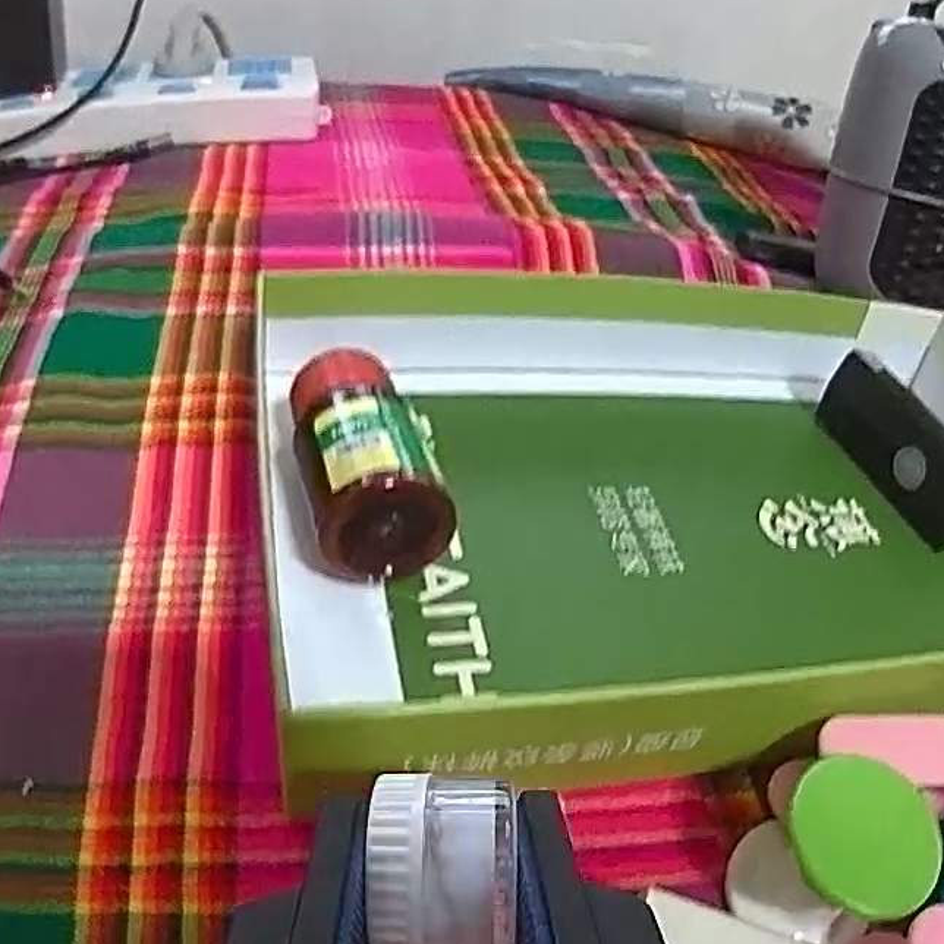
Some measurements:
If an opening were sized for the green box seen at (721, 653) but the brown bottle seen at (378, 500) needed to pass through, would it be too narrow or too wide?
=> too wide
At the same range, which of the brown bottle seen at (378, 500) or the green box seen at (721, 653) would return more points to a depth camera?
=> the green box
